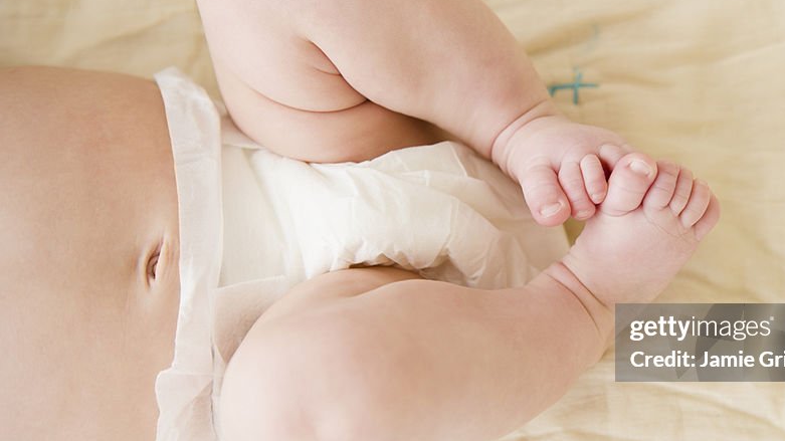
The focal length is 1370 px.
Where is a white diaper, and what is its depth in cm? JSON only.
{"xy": [309, 240], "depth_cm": 57.9}
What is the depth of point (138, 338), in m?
0.57
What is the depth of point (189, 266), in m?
0.57
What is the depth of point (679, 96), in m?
0.66
